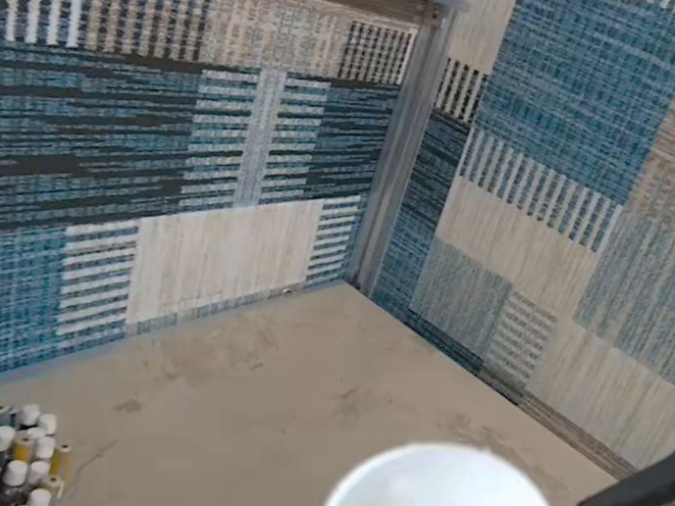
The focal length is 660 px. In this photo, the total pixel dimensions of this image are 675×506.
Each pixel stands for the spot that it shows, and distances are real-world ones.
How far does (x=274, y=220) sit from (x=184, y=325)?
155 mm

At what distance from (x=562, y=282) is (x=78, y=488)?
0.542 metres

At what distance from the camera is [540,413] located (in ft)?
2.663

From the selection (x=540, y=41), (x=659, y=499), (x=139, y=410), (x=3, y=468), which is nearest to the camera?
(x=659, y=499)

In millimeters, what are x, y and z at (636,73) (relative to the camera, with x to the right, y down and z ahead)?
(323, -181, 677)

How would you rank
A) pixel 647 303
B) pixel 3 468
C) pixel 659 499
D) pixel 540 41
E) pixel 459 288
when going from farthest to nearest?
pixel 459 288
pixel 540 41
pixel 647 303
pixel 3 468
pixel 659 499

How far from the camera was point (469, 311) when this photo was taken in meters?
0.863

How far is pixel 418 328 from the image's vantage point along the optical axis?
0.923 meters

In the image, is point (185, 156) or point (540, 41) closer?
point (185, 156)

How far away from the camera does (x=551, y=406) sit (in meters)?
0.797

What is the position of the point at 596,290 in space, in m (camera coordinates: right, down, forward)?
(0.306, 0.042, 0.740)

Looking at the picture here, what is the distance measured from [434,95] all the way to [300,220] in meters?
0.229

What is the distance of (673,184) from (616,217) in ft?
0.231

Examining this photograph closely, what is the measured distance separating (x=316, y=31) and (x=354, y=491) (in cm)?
69.0

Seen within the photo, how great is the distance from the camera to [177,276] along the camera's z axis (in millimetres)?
722

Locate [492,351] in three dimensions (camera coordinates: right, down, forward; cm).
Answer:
(20.7, 12.2, 84.8)

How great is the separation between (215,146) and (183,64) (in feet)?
0.291

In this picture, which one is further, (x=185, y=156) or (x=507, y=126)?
(x=507, y=126)

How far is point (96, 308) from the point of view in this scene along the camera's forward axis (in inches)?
26.15

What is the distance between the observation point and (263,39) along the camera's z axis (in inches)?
26.30

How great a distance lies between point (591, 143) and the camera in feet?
2.364

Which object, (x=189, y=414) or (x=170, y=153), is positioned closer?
(x=189, y=414)

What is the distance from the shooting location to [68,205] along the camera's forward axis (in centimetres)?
59.9
